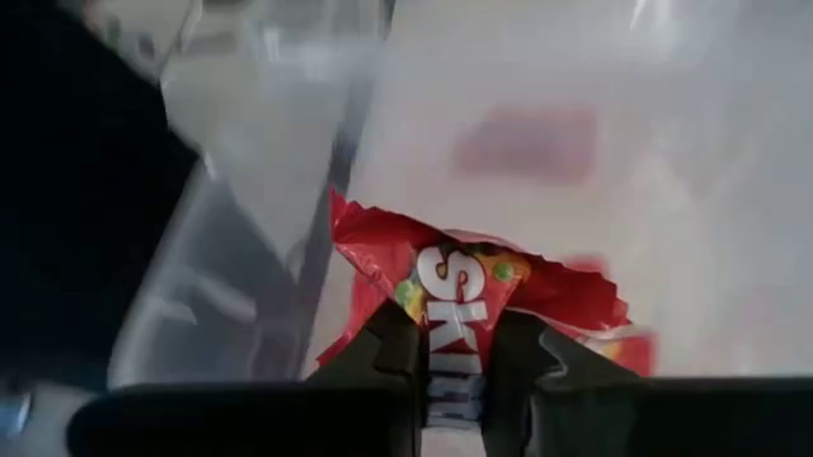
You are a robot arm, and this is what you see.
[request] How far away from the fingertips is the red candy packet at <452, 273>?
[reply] 28 mm
